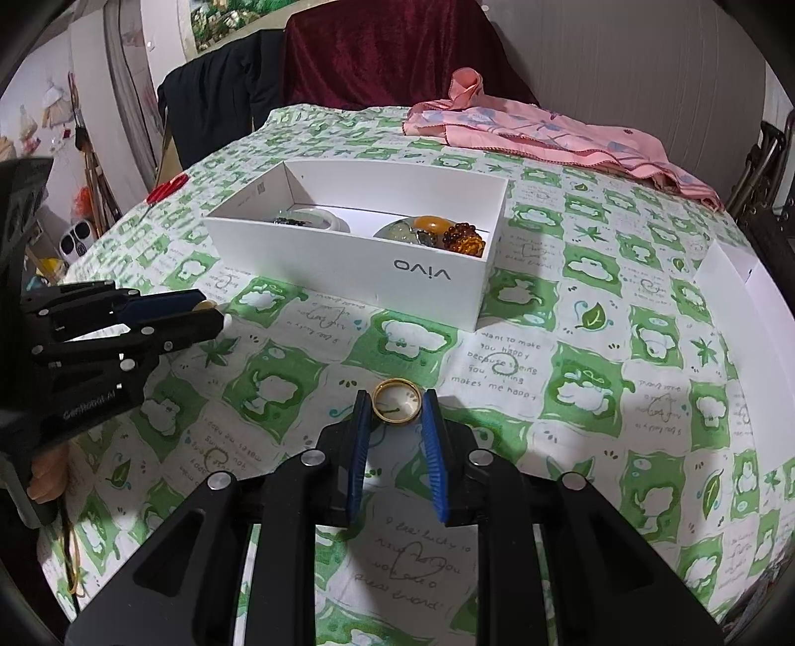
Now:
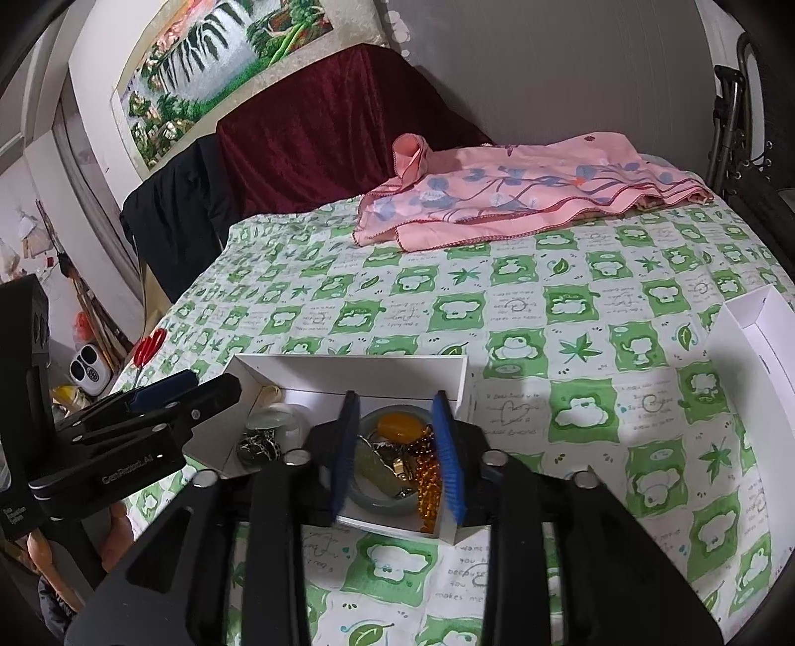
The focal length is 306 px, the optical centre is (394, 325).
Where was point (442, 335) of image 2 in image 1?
hidden
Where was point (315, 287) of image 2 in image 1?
[359, 151]
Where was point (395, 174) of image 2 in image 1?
[448, 97]
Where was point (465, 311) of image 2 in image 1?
hidden
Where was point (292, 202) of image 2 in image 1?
[340, 101]
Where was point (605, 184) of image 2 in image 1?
[631, 156]
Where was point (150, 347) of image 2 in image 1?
[168, 188]
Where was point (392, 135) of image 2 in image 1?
[455, 67]
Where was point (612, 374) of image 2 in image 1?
[616, 256]
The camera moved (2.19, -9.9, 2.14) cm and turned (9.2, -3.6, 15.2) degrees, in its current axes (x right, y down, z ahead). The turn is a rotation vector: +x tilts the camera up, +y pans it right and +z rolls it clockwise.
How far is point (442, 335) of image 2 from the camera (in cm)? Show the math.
Match in image 1: hidden, so can't triangulate
Estimated depth ~ 23.5 cm
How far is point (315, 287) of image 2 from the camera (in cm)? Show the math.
Match in image 1: (359, 151)
Lens distortion: too large to triangulate
Estimated depth ~ 34.4 cm
